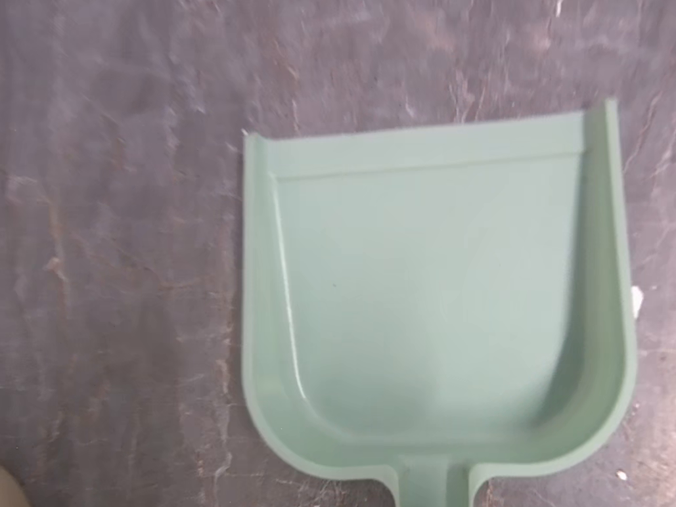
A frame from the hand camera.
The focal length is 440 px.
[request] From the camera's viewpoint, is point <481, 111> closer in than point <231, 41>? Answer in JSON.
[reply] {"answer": true}
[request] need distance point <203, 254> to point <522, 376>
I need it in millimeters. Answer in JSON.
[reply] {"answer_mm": 146}
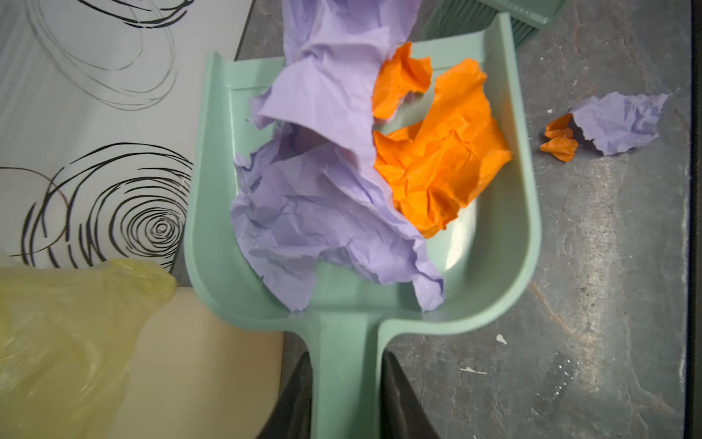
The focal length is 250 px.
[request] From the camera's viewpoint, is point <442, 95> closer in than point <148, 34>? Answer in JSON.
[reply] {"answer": true}
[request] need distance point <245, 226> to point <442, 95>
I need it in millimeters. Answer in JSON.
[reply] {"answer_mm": 109}
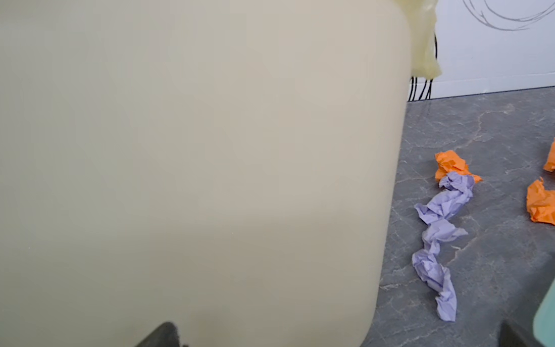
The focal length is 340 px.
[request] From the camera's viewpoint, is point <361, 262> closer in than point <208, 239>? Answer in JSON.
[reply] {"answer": false}
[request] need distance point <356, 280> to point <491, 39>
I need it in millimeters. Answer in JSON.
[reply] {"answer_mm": 499}
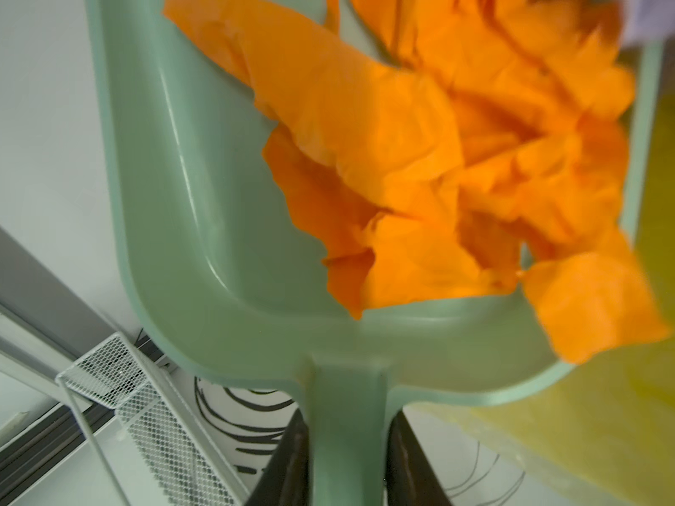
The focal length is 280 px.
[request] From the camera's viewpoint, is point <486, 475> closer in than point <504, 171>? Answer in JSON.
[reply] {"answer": false}
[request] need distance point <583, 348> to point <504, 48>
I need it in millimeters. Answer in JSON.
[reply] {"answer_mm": 72}
